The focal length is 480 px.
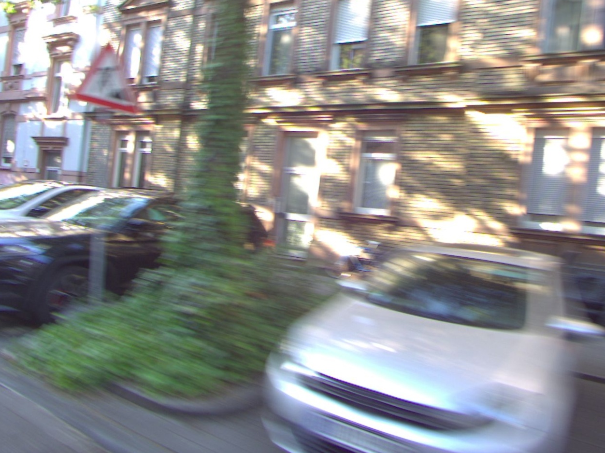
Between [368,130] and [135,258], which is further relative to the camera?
[368,130]

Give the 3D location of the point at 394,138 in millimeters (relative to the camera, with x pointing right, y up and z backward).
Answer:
(2255, 2085, -11549)

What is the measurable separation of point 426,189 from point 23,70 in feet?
59.6

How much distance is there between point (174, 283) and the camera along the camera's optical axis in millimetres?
4930

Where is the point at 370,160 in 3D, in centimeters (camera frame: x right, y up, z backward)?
(174, 161, -1196)

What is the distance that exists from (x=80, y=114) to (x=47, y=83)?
8.45 feet

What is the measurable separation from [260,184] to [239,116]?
28.4 feet

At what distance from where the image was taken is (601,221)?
28.8ft

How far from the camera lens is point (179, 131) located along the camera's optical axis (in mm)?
15340

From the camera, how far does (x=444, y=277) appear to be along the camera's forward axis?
14.6ft

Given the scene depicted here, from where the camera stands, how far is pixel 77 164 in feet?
59.4

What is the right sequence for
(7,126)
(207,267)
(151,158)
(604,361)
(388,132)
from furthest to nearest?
(7,126)
(151,158)
(388,132)
(604,361)
(207,267)

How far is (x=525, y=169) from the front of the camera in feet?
31.3

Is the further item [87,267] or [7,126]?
[7,126]

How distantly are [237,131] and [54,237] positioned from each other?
2.21 meters

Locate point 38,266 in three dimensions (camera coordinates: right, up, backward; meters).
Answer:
(-2.65, -0.39, -5.06)

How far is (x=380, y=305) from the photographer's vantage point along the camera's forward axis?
3.56 meters

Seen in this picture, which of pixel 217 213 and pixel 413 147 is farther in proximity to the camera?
pixel 413 147

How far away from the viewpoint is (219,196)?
4.76 metres

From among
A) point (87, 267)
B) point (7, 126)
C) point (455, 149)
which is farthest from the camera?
point (7, 126)

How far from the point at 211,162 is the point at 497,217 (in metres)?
7.05

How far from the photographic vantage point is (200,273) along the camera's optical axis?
183 inches

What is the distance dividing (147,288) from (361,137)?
822 centimetres
